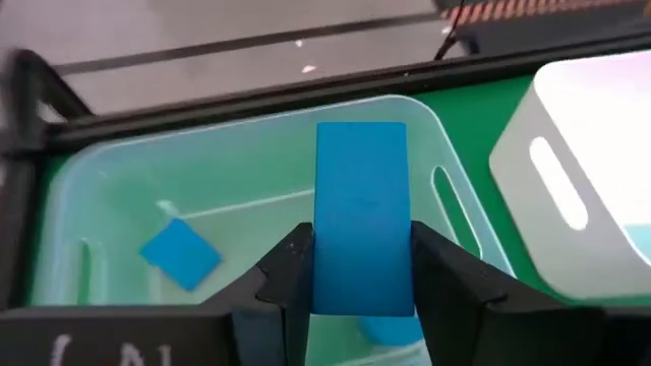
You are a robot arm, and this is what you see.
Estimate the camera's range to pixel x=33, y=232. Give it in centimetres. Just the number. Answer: 22.4
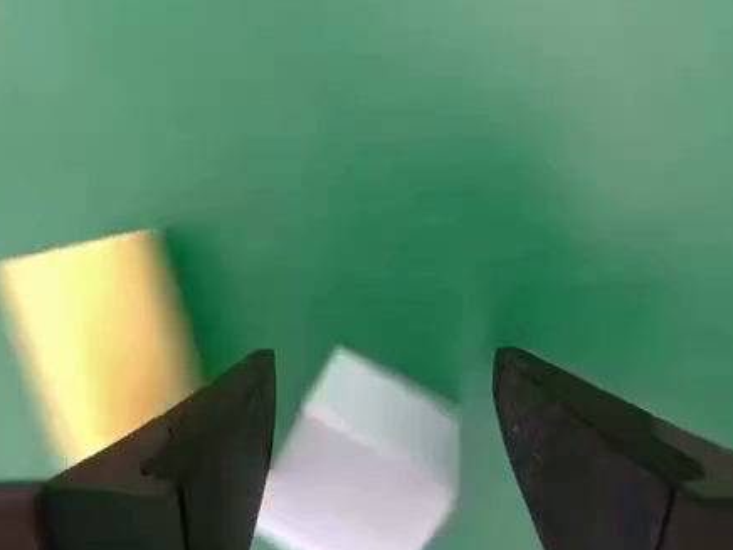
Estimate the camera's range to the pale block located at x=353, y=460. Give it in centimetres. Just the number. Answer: 10.7
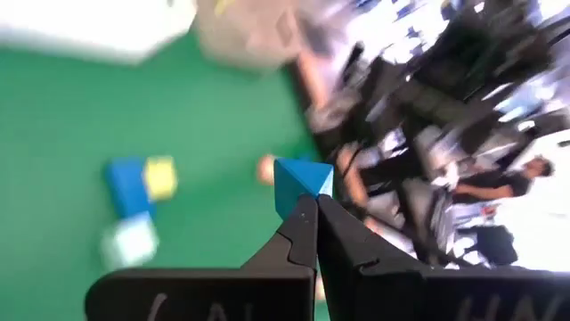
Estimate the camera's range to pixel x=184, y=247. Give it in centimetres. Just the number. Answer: 31.1
